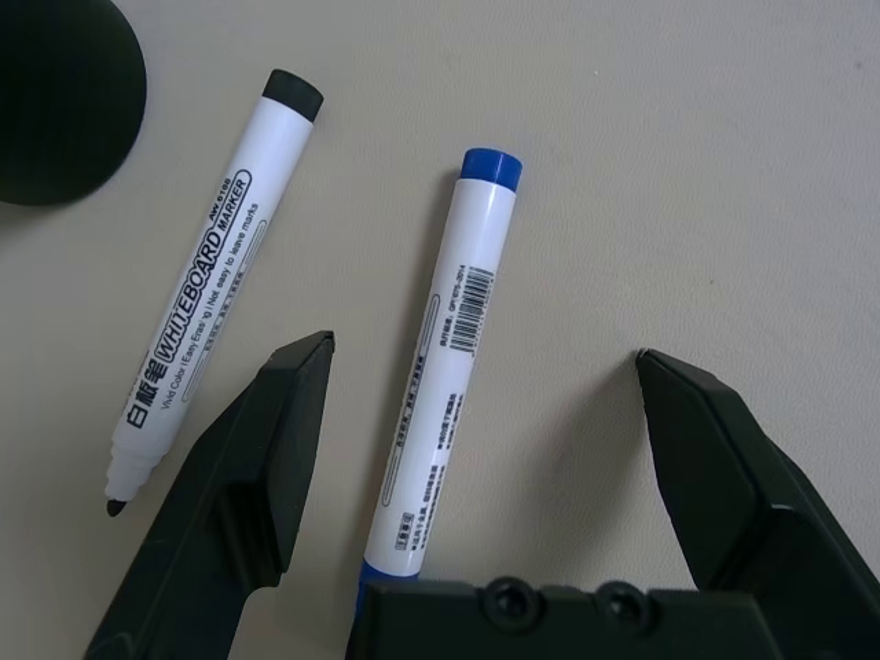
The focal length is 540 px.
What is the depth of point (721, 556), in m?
0.085
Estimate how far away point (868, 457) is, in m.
0.130
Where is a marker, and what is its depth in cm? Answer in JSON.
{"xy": [277, 134], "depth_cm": 13.4}
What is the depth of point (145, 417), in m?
0.138
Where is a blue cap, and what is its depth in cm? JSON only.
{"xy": [492, 165], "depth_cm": 12.7}
